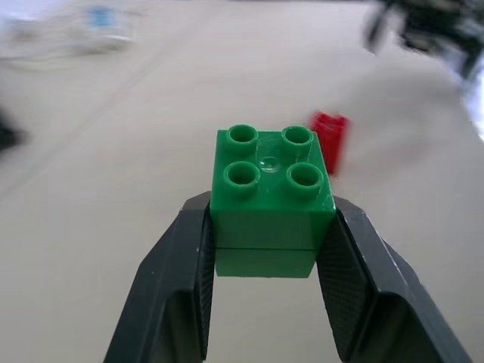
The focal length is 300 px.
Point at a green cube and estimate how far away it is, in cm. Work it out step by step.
Pixel: (273, 203)
Edge pixels: (211, 199), (333, 202)
Size in pixels = √((333 - 211)² + (202 - 199)²) = 122 px
Actual size ≈ 3.2 cm
Depth = focal length · actual size / size in pixels = 300 · 3.2 / 122 = 7.9 cm
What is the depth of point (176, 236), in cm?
7.0
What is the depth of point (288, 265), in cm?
9.4
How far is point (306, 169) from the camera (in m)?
0.08
